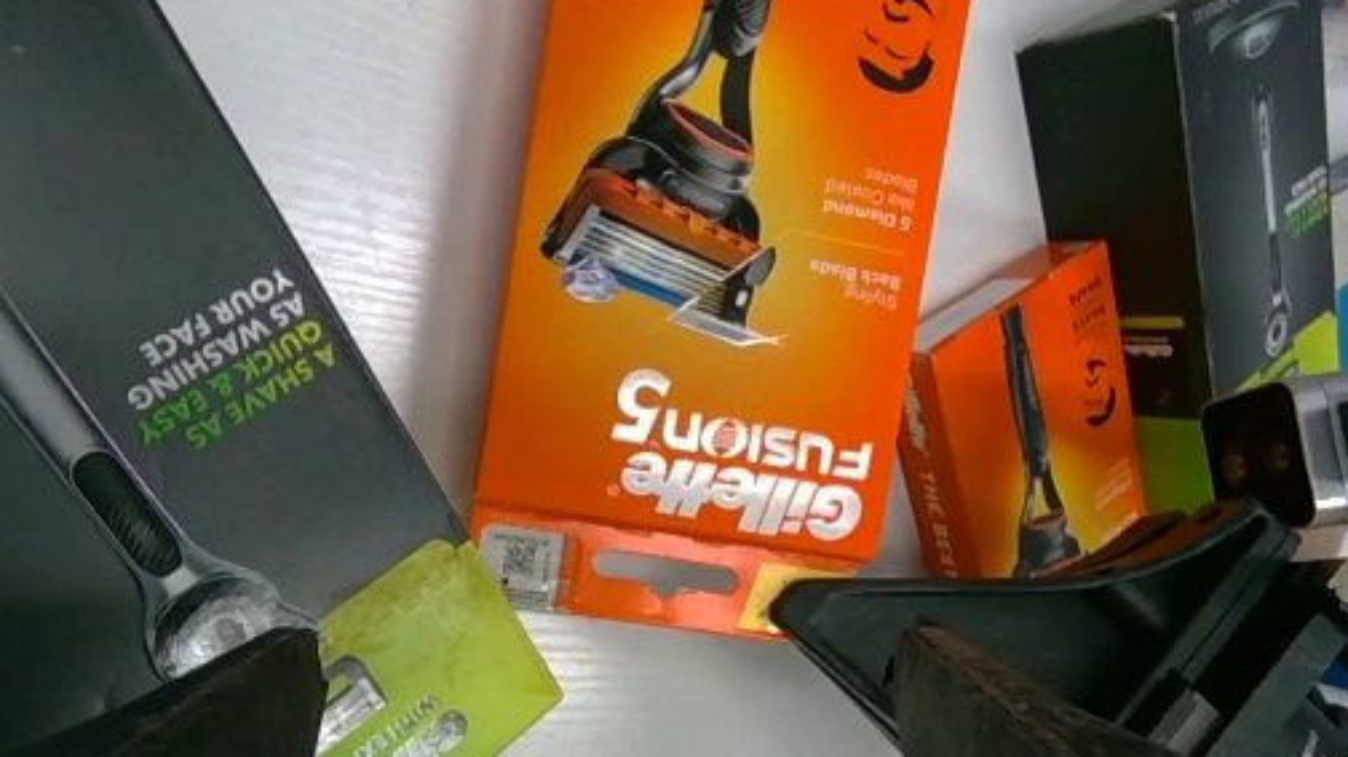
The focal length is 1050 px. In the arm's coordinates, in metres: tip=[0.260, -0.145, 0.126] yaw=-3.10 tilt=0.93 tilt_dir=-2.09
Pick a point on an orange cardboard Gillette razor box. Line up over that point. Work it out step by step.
Orange cardboard Gillette razor box: pixel (755, 28)
Where the gripper would land: (431, 579)
Offset right in the image ~ 0.092 m
Offset up in the image ~ 0.118 m
Image right, in the arm's axes = (cos(yaw), sin(yaw)) = (cos(-3.10), sin(-3.10)) = (-0.999, -0.042)
Image up, in the arm's axes = (-sin(yaw), cos(yaw)) = (0.042, -0.999)
Move = offset right * image right + offset up * image up = 0.092 * (-0.999, -0.042) + 0.118 * (0.042, -0.999) = (-0.087, -0.122) m
Target = tip + move = (0.260, -0.145) + (-0.087, -0.122) = (0.173, -0.267) m
Length of the move = sqrt((-0.087)**2 + (-0.122)**2) = 0.150 m
Lined up to begin with (within 0.02 m)? 0.150 >= 0.02, so no
